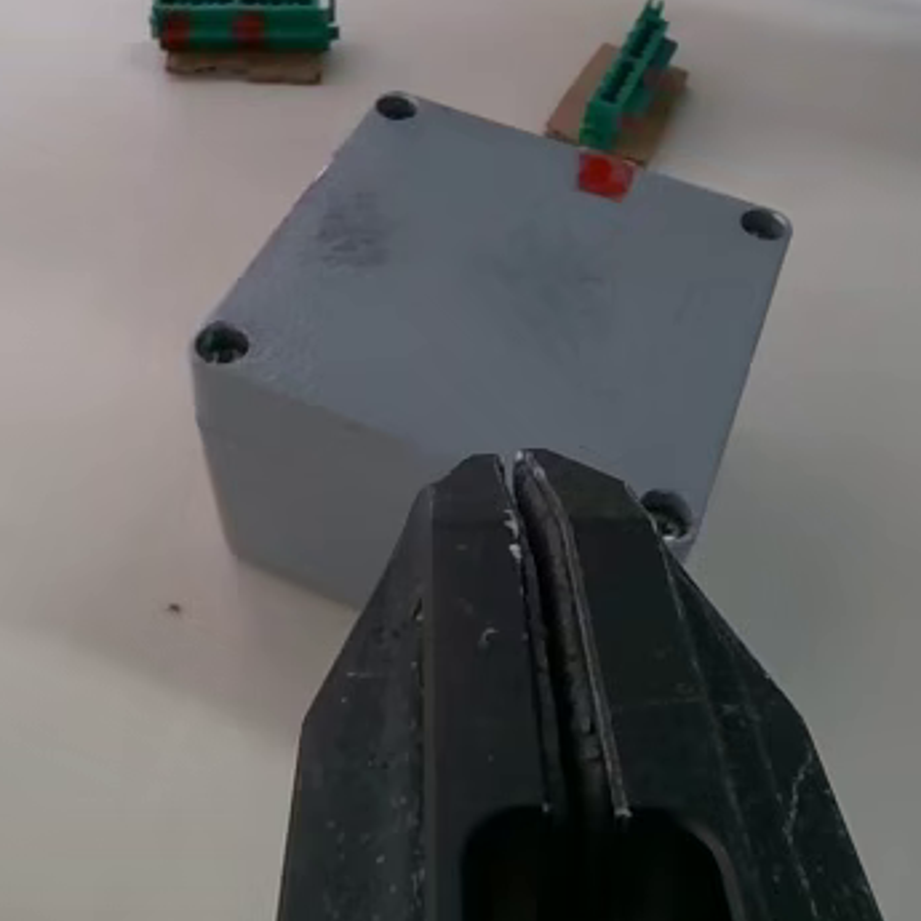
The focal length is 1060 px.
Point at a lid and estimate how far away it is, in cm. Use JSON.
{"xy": [489, 284], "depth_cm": 14.6}
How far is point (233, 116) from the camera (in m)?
0.24
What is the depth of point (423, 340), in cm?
13.9
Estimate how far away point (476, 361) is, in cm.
13.7
